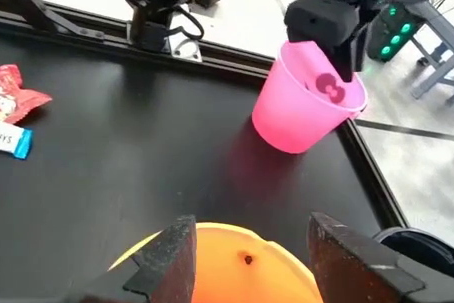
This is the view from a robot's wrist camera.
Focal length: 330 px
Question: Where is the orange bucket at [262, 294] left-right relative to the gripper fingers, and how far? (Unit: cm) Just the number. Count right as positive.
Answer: +2.3

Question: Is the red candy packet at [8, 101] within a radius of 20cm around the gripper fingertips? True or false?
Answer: False.

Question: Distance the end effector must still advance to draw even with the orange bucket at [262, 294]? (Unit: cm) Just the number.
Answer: 11.5

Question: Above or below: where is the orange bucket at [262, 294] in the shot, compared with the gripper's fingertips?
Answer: Below.

